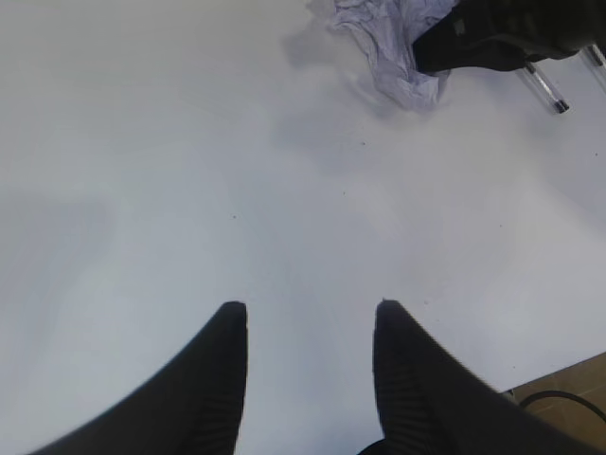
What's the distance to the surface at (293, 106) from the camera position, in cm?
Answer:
The depth is 34.0 centimetres.
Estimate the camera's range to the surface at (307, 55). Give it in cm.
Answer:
Depth: 34.6 centimetres.
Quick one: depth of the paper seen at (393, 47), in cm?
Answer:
I'd say 30.9 centimetres.
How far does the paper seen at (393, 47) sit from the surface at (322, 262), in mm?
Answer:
roughly 153 millimetres
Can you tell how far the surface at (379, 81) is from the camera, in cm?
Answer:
The camera is 34.4 centimetres from the surface at (379, 81).
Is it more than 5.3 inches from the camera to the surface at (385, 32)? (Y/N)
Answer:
Y
